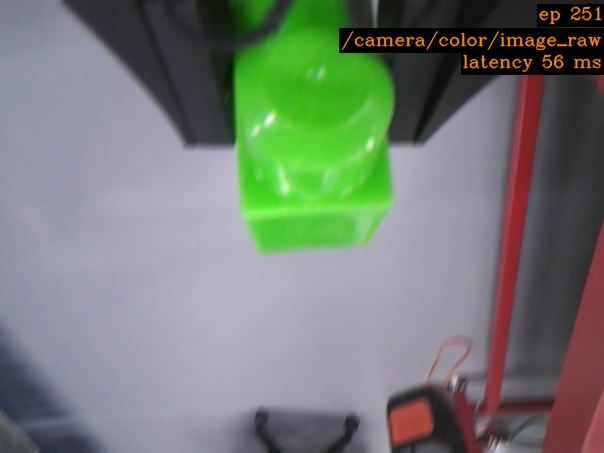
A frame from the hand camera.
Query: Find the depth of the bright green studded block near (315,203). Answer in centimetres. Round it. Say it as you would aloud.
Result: ten centimetres
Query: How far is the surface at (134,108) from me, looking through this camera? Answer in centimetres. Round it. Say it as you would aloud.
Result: one hundred nineteen centimetres
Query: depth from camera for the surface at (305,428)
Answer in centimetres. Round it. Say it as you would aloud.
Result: two hundred centimetres
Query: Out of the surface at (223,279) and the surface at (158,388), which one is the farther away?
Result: the surface at (158,388)
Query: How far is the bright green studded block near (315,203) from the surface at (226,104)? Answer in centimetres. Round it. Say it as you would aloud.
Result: three centimetres
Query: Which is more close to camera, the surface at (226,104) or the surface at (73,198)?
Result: the surface at (226,104)
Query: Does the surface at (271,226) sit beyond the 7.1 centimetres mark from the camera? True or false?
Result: true
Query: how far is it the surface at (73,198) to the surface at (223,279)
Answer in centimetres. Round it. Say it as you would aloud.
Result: fifty centimetres
